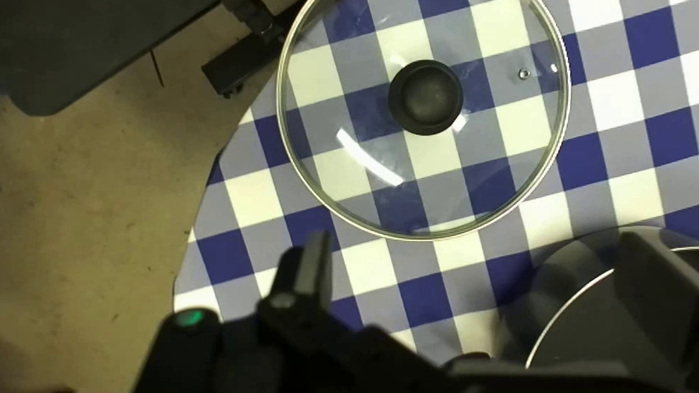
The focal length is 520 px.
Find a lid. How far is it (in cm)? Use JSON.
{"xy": [425, 77], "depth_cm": 40.2}
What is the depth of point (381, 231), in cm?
46.4
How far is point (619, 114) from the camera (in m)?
0.454
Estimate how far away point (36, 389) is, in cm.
130.6
